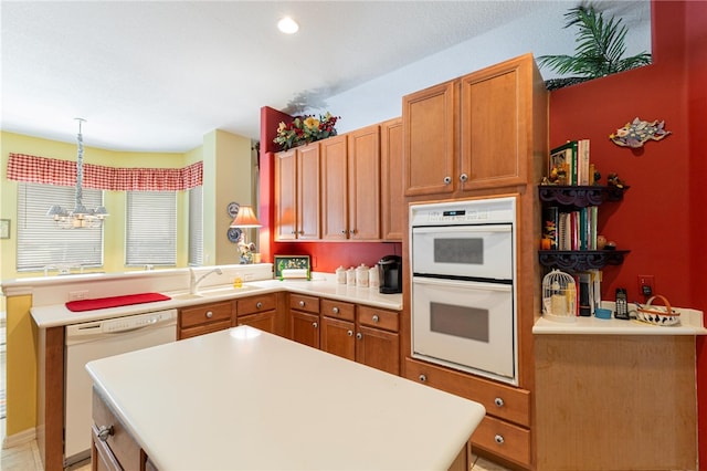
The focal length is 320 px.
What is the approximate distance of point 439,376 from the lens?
2047 mm

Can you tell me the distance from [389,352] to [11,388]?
2479mm

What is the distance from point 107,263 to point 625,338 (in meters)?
6.50

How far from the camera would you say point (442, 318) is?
2.04m

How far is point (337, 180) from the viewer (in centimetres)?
300

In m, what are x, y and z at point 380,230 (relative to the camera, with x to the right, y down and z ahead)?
(0.23, -0.04, 2.71)

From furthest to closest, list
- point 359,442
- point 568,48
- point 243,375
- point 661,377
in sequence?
1. point 568,48
2. point 661,377
3. point 243,375
4. point 359,442

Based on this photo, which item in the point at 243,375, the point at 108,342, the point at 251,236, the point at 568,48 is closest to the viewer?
the point at 243,375

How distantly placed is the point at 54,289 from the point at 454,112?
2.99 meters

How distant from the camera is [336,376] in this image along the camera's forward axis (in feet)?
3.34

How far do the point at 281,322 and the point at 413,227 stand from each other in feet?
5.25

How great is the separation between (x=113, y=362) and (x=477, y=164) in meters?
1.99

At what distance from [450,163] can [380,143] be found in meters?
0.86

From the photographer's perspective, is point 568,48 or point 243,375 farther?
point 568,48

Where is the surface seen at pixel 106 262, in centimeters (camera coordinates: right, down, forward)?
(-404, 44, 517)

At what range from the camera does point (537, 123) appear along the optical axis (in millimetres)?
1854

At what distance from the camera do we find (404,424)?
0.76m

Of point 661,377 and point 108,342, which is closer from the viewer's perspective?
point 661,377

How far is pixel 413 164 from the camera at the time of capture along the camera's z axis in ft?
7.18

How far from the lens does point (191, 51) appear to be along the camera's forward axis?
2520 millimetres

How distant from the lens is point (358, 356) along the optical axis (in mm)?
2443

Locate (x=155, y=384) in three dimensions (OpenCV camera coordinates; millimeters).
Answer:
(-600, 450, 957)
